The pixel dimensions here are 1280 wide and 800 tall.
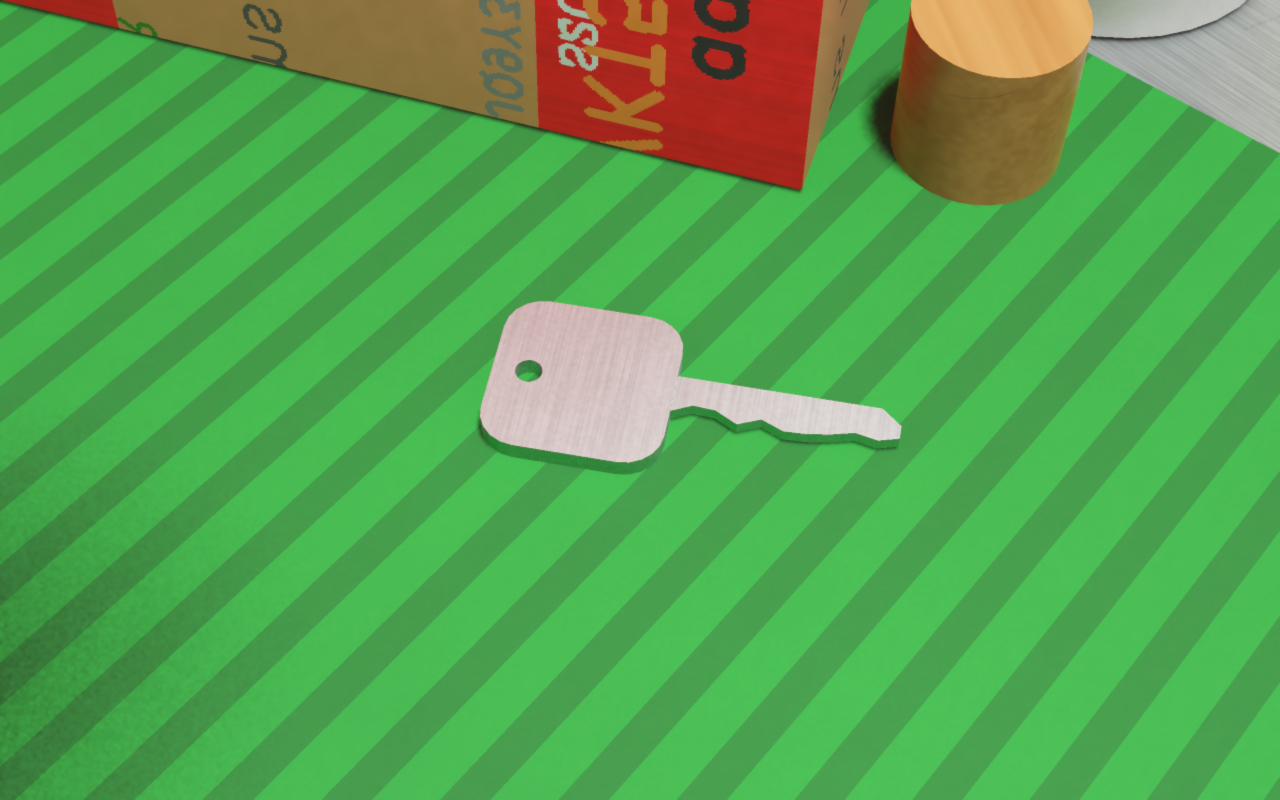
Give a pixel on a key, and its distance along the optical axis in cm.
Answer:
[632,394], 30.6 cm

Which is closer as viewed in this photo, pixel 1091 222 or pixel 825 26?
pixel 825 26

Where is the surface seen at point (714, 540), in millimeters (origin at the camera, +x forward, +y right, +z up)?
(295, 10, -19)

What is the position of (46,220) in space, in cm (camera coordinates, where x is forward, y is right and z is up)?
(32.8, -9.1, 2.8)

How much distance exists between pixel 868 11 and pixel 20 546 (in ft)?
0.540

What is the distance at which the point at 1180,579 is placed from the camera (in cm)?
29.2

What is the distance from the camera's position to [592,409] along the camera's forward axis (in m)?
0.304

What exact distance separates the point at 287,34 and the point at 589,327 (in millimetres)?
74

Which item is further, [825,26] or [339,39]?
[339,39]

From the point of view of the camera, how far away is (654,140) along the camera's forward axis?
33.5 cm

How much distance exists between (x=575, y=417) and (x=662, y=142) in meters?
0.054

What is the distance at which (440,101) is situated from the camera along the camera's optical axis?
34.3 centimetres

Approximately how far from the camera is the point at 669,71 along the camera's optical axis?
0.322 m

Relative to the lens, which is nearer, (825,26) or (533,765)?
(533,765)

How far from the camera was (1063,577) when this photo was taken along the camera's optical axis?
292 millimetres

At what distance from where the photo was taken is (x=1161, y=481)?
30.2cm

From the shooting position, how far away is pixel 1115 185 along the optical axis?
1.103ft

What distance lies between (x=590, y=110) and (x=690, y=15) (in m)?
0.029
